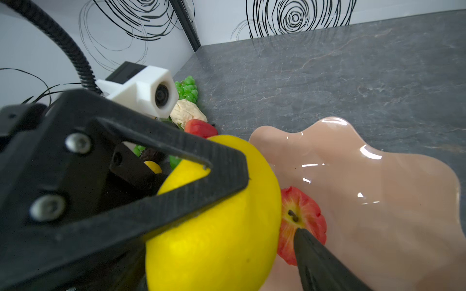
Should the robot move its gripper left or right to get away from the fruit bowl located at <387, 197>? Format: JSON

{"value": "left"}

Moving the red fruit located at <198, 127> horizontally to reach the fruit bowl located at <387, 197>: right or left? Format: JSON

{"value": "right"}

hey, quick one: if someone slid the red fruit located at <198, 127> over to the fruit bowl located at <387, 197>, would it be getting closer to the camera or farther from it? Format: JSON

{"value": "closer"}

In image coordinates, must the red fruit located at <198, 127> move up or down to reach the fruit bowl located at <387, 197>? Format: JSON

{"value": "down"}

